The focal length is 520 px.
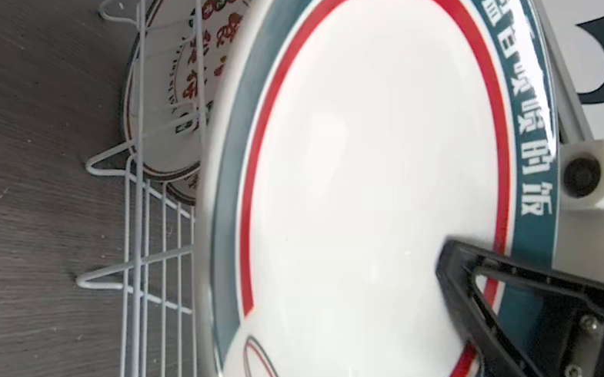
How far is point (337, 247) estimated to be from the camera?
0.601 ft

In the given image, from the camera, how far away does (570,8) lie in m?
0.820

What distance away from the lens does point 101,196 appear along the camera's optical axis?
39.2 cm

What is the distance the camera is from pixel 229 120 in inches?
4.46

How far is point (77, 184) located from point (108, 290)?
7.9 cm

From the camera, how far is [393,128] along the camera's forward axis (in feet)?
0.654

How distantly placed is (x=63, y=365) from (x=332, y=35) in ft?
0.887

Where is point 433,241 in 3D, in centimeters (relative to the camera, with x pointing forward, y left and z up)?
(22.5, -5.2, -1.9)

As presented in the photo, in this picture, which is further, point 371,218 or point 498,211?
point 498,211

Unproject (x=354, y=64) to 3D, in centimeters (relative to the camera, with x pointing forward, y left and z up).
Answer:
(17.4, -1.7, 4.0)

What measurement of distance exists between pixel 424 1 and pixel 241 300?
12.1 cm

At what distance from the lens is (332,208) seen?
0.589 ft

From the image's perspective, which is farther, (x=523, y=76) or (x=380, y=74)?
(x=523, y=76)

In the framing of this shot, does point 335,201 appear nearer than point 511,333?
Yes

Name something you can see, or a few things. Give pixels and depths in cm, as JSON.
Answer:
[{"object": "printed plate", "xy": [185, 70], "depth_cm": 41.3}]

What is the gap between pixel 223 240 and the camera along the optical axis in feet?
0.396

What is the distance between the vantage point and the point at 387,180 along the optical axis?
202 mm
